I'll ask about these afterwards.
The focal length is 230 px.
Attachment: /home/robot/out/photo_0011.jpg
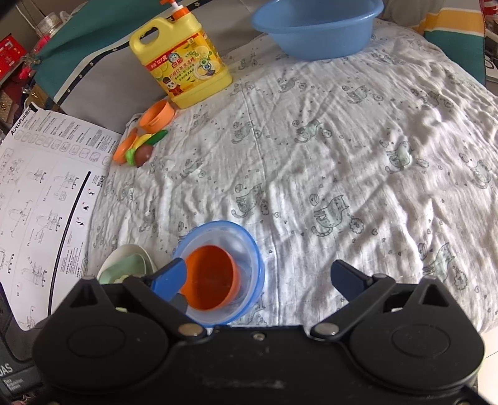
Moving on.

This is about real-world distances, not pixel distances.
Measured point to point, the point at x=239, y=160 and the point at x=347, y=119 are 6.3 in apart.
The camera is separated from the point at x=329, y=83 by 12.9 in.
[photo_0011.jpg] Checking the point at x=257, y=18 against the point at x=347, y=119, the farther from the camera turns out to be the point at x=257, y=18.
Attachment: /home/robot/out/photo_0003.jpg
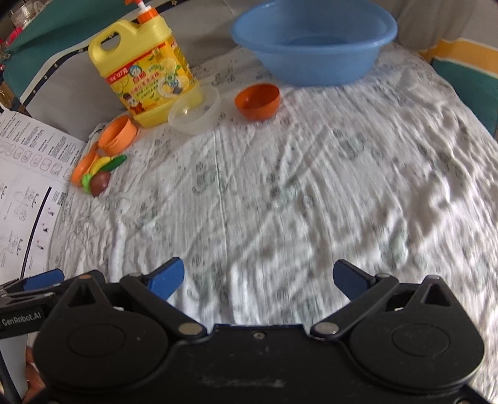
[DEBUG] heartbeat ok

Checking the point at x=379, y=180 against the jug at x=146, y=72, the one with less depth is the point at x=379, y=180.
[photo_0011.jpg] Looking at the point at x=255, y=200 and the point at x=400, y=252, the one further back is the point at x=255, y=200.
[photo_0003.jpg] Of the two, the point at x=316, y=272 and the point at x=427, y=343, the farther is the point at x=316, y=272.
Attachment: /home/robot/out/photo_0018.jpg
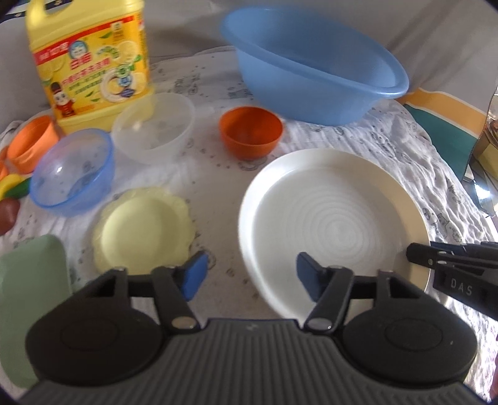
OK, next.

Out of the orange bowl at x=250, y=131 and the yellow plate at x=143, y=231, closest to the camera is the yellow plate.
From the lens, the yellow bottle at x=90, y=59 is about 6.8 in away.
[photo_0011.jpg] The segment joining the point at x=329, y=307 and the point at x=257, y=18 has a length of 20.6 in.
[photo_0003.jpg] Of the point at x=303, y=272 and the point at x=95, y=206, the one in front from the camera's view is the point at x=303, y=272.
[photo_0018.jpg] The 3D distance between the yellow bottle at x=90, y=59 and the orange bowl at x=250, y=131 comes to 8.2 in.
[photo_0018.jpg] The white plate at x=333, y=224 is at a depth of 7.8 in.
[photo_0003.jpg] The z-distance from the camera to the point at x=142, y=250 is 10.7 in.
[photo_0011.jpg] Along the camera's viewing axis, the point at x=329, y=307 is 7.2 in out.
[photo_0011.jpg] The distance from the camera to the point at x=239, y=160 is 12.8 in.
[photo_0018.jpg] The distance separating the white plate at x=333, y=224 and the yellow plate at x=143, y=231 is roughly 6.7 in.
